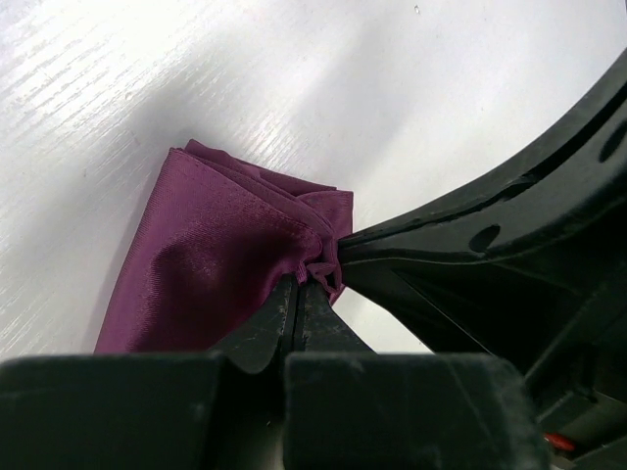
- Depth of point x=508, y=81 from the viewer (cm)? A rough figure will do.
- About 28 centimeters.
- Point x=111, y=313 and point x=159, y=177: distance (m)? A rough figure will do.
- About 0.05 meters.
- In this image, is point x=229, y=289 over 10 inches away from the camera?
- No.
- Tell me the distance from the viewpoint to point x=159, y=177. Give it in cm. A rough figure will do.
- About 14 centimeters.
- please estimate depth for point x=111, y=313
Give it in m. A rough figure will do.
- About 0.13 meters.
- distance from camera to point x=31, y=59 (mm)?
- About 114 millimeters.
